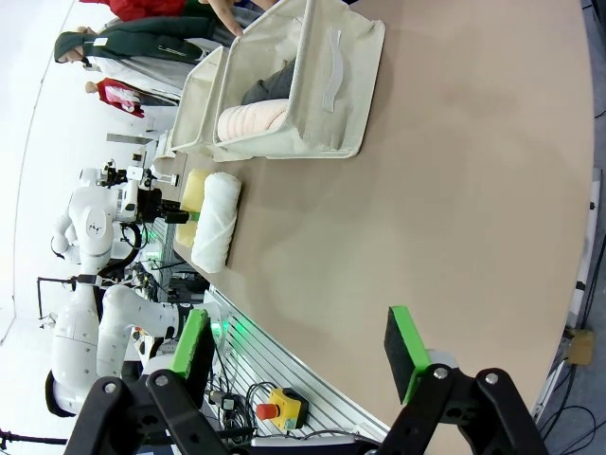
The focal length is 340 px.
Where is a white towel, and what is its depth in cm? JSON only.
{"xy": [222, 187], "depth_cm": 69.7}
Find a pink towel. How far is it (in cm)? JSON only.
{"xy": [253, 118], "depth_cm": 49.6}
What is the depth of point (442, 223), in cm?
33.9
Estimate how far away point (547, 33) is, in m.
0.239
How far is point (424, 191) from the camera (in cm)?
36.2
